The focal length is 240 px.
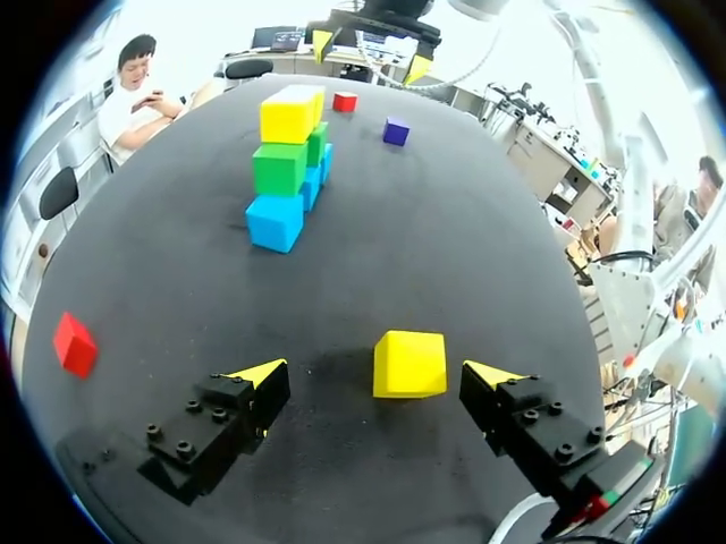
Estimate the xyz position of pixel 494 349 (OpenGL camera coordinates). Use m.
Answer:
(0.088, -0.053, -0.154)

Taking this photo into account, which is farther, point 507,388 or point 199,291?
point 199,291

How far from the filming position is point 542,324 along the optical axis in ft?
0.591

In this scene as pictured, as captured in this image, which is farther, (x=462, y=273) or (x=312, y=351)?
(x=462, y=273)

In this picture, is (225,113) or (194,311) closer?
(194,311)

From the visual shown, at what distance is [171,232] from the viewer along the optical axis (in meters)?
0.142

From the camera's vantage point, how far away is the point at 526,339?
16.6cm

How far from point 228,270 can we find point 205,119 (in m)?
0.345

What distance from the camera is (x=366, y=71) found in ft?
5.330

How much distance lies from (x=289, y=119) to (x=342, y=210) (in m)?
0.090

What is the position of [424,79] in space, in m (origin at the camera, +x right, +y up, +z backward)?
(0.561, 2.183, -1.923)

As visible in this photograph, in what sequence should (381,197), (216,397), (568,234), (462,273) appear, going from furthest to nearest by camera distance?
(568,234), (381,197), (462,273), (216,397)

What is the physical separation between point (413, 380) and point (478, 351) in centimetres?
7.4

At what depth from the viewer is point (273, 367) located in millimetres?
90

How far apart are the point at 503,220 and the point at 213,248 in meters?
0.298

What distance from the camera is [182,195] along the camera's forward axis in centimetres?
16.5

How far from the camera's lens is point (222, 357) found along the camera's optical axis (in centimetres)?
11.1

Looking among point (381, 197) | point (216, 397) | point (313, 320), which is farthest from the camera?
point (381, 197)

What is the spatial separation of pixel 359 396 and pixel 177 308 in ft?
0.418

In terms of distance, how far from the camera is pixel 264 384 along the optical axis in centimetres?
7.8

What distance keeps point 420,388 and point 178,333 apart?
143 millimetres

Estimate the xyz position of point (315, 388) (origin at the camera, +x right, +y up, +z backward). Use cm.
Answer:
(-3.1, -6.0, -11.7)

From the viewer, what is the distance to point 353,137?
0.921 ft
